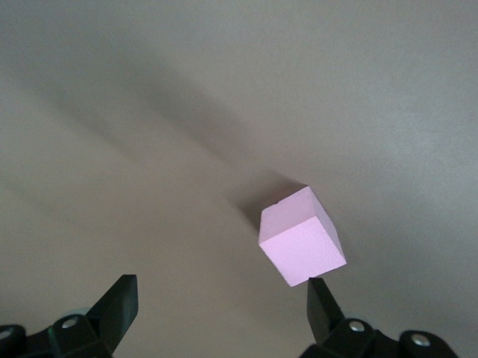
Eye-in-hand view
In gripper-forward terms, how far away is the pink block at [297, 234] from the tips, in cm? I'd say 8.8 centimeters.
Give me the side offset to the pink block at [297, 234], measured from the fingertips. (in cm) Around 5.9 centimeters to the right.
